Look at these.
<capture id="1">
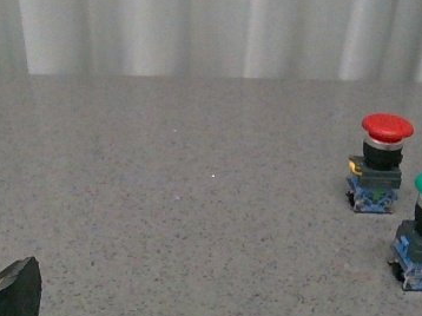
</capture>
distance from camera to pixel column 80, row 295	29.5 cm
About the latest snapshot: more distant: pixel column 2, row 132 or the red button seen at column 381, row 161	pixel column 2, row 132
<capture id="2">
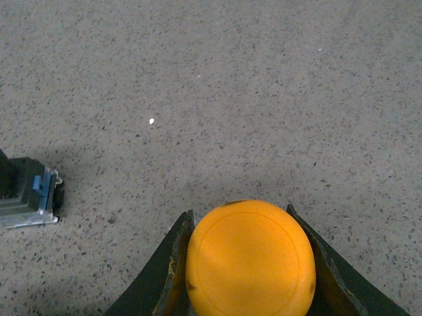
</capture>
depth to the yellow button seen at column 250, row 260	7.2 cm
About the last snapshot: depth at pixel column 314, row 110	21.9 cm
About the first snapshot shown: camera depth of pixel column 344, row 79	71.3 cm
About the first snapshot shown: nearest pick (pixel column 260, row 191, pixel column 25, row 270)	pixel column 25, row 270
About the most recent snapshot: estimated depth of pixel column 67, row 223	16.2 cm
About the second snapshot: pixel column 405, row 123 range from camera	21.6 cm
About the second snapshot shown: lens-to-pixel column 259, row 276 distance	7.0 cm
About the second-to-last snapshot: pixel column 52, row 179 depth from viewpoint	42.4 cm
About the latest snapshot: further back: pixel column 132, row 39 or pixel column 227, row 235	pixel column 132, row 39
